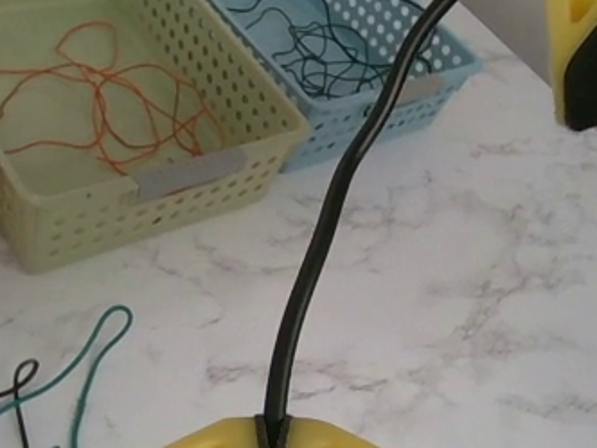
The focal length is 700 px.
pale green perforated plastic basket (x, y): (81, 220)
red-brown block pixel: Not in this picture.
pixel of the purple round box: Not in view.
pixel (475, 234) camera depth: 24 inches.
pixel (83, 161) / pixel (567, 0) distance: 17 inches.
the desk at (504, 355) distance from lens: 21 inches.
